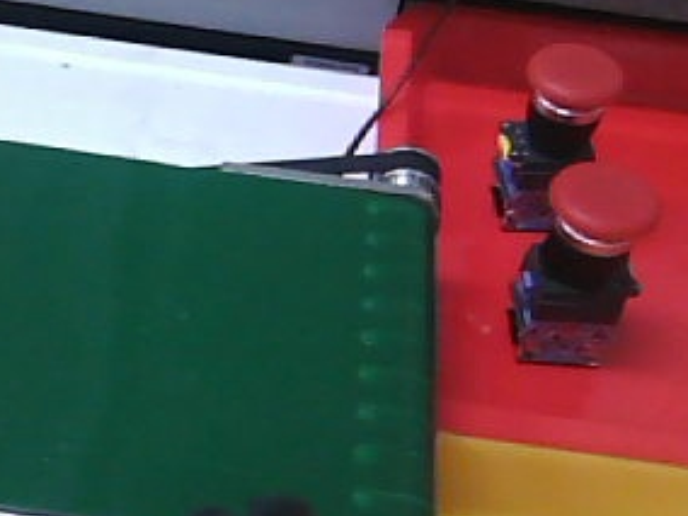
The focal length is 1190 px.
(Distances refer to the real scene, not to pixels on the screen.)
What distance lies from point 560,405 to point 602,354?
2.6cm

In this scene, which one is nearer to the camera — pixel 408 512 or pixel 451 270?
pixel 408 512

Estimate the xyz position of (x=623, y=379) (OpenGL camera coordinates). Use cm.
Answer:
(10.6, -4.6, -47.0)

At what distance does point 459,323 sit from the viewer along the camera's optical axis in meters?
0.479

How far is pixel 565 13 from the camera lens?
0.562 m

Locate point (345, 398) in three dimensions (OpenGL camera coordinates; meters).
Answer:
(0.000, -0.042, -0.357)

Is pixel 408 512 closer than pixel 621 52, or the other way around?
pixel 408 512

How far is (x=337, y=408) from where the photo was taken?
354mm

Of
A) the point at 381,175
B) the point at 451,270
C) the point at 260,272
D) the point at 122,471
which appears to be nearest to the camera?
the point at 122,471

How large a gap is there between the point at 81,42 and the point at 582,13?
0.238 metres

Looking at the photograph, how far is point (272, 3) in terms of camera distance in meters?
0.572

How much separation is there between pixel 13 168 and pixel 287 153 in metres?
0.162

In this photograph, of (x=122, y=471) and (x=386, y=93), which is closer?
(x=122, y=471)

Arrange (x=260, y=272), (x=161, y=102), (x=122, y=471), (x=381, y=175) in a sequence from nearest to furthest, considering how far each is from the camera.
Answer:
(x=122, y=471) < (x=260, y=272) < (x=381, y=175) < (x=161, y=102)

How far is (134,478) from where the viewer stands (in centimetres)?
32.6

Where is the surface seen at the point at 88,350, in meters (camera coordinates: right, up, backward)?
(-0.077, -0.028, -0.355)

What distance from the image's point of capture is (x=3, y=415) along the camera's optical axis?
0.334 meters

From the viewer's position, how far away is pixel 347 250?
1.313 ft

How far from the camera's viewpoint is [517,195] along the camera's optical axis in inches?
19.99

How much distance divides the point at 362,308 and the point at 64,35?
27.4 centimetres

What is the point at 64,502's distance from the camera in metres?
0.317

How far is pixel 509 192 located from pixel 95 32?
224 millimetres

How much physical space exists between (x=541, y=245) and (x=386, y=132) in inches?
3.79
